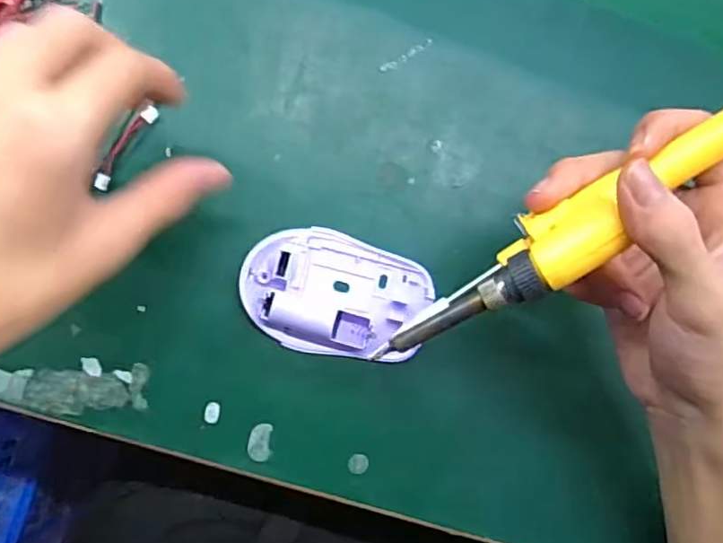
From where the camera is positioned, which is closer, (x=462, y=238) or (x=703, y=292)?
(x=703, y=292)

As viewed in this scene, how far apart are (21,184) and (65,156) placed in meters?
0.016

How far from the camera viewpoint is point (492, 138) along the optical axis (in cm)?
33.1

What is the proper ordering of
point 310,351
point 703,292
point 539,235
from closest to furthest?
point 703,292, point 539,235, point 310,351

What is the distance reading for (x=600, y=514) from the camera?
32.4 cm

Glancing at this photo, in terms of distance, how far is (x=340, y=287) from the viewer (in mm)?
323

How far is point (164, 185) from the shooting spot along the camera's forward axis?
0.866ft

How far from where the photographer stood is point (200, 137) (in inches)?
12.90

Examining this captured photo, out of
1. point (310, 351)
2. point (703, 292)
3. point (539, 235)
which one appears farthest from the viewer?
point (310, 351)

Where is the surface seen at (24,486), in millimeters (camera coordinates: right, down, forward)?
(-333, 214, 626)

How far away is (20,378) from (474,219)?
0.802 ft

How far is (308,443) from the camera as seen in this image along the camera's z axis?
0.318 metres

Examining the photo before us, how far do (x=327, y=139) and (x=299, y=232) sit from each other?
0.053 meters

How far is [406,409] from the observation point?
32.4cm

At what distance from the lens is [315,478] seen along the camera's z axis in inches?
12.55

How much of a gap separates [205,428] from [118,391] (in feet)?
0.154

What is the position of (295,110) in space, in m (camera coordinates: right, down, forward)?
(-0.034, -0.084, 0.332)

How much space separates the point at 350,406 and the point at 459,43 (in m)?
0.203

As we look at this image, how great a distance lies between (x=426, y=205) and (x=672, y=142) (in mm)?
130

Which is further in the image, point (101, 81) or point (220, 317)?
point (220, 317)

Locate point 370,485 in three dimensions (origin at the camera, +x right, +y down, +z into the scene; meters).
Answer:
(0.005, 0.114, 0.320)

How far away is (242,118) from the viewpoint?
0.330 meters

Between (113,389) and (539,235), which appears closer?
(539,235)
